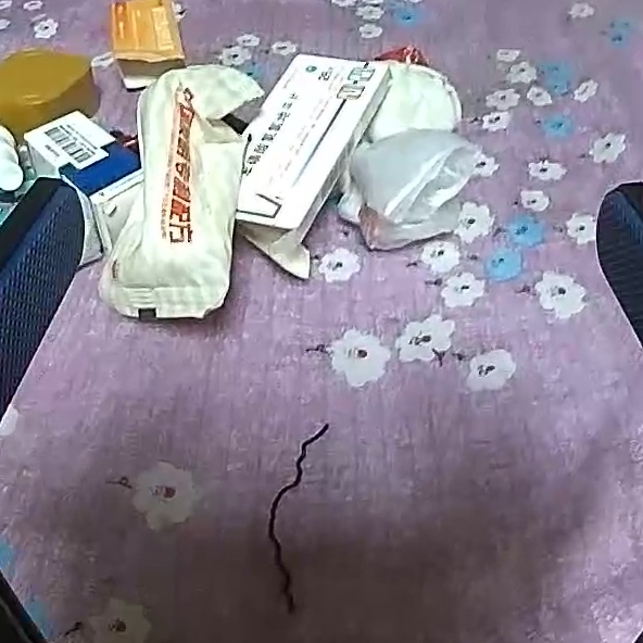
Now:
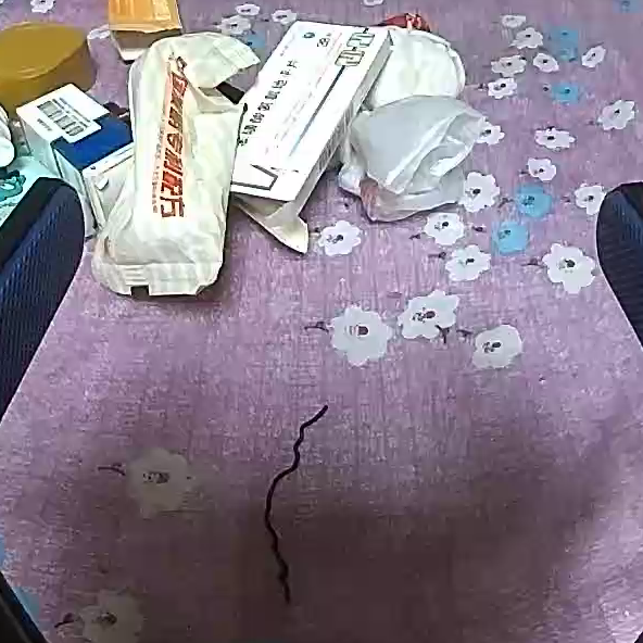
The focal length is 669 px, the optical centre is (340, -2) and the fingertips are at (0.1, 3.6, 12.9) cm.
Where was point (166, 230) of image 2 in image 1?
[174, 255]
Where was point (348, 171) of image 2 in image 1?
[347, 200]
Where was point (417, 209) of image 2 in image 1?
[414, 237]
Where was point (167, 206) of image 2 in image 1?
[176, 233]
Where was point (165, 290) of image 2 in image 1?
[172, 313]
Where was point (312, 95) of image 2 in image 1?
[314, 126]
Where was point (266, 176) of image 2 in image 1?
[270, 205]
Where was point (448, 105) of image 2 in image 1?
[444, 139]
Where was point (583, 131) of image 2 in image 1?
[575, 164]
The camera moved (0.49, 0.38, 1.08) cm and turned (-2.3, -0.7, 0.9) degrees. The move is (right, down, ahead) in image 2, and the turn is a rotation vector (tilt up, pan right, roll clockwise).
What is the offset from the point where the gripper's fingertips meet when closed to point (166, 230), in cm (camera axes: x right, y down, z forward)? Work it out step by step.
In image 1: (174, 255)
Lens distortion: noticeable, but triangulation still works here
With the camera's turn undone = (174, 255) rotated by (2.3, 0.7, -0.9) degrees = (189, 226)
Parallax in x = 189 - 166 = 23 px
Pixels from centre = 189 - 340 = -151 px
Depth = (focal length × move right - pixels from centre × move ahead) / parallax = (669 × 0.49 - (-151) × 1.08) / 23 = (327.81 - (-163.08)) / 23 = 490.89 / 23 = 21.3 cm
Right of the camera ≈ -5.9 cm
Down from the camera ≈ 7.9 cm
From the fingertips = (right, down, depth) - fingertips = (-5.9, 7.9, 21.3) - (0.1, 3.6, 12.9) = (-6.0, 4.3, 8.4) cm
If I closed now, would that point be between the fingertips? no
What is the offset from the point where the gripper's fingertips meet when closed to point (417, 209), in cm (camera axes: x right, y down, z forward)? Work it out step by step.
In image 1: (414, 237)
Lens distortion: small
With the camera's turn undone = (414, 237) rotated by (2.3, 0.7, -0.9) degrees = (425, 206)
Parallax in x = 425 - 417 = 8 px, too small to triangulate
Depth by eye ≈ 27.1 cm
Right of the camera ≈ 3.3 cm
Down from the camera ≈ 8.9 cm
From the fingertips = (right, down, depth) - fingertips = (3.3, 8.9, 27.1) - (0.1, 3.6, 12.9) = (3.2, 5.3, 14.2) cm
If I closed now, would that point be between the fingertips? no
